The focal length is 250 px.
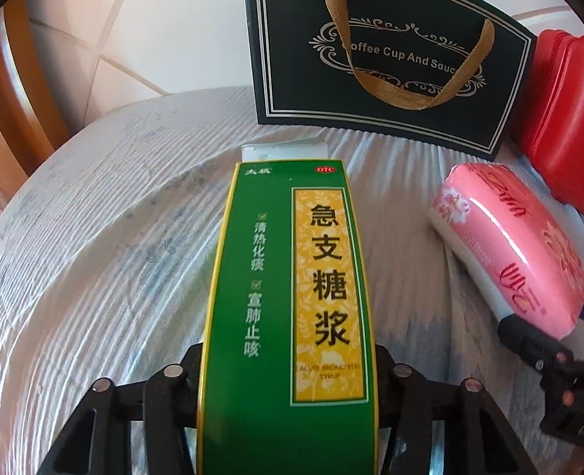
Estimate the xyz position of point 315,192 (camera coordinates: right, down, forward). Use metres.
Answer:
(0.010, -0.020, 0.110)

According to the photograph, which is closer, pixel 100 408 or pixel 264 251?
pixel 100 408

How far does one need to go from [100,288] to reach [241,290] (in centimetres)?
12.6

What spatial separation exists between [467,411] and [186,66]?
1.543 ft

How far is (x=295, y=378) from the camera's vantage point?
67mm

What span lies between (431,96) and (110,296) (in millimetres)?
309

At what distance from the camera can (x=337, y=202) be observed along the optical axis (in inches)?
4.20

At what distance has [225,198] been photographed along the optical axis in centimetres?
18.1

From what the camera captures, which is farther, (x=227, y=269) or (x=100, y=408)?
(x=227, y=269)

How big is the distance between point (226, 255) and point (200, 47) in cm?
36.9

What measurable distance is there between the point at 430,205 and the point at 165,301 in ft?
0.65

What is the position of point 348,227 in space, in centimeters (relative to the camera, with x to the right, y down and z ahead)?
(2.3, -0.4, 9.9)

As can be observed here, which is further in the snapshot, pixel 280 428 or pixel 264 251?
pixel 264 251

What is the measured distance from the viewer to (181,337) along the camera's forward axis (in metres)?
0.12

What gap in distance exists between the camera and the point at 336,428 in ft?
0.19

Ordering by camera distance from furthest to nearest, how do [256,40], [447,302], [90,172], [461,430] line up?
[90,172] > [256,40] > [447,302] > [461,430]

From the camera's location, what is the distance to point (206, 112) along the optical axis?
0.911ft

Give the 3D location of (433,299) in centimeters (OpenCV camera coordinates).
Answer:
(8.4, 3.5, 13.0)

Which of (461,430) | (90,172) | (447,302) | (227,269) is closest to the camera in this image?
(461,430)

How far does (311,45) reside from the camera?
17.3cm

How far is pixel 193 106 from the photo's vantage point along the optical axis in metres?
0.30

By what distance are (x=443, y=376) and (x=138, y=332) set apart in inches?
6.82

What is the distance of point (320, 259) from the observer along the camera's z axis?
9.1 cm
